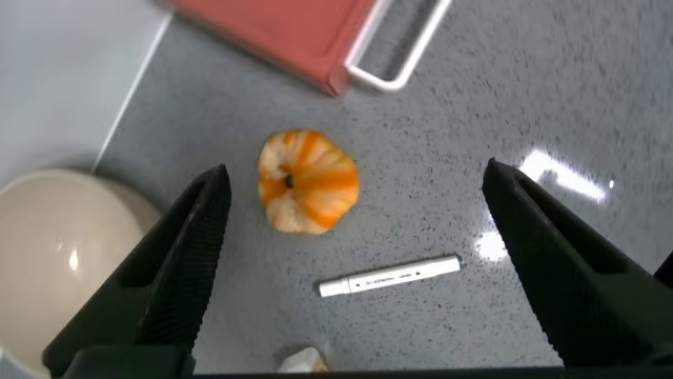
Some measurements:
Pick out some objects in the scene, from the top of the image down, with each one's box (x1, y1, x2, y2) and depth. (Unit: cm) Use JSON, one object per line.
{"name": "orange and white pumpkin", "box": [258, 131, 359, 234], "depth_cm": 31.7}
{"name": "white bowl", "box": [0, 169, 159, 377], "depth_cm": 36.6}
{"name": "white marker", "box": [320, 256, 461, 297], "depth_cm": 33.5}

